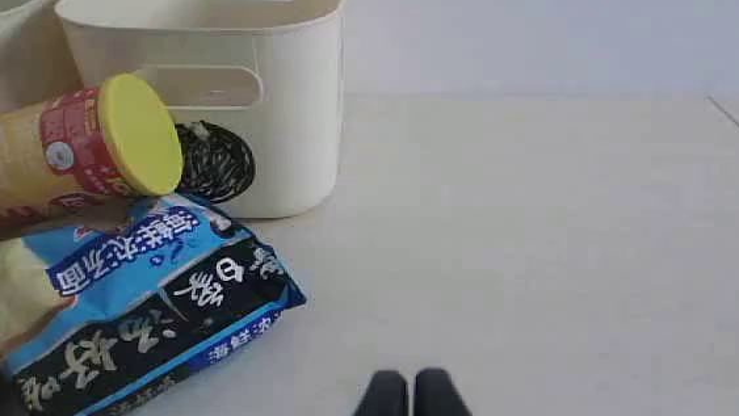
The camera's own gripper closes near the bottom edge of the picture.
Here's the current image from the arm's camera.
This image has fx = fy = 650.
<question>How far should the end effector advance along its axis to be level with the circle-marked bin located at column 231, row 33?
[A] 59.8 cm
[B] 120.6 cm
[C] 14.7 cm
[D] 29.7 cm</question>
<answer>D</answer>
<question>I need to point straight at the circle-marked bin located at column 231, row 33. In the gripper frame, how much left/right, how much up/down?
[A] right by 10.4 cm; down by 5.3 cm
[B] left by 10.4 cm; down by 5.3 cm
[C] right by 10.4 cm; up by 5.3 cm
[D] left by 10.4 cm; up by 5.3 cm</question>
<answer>D</answer>
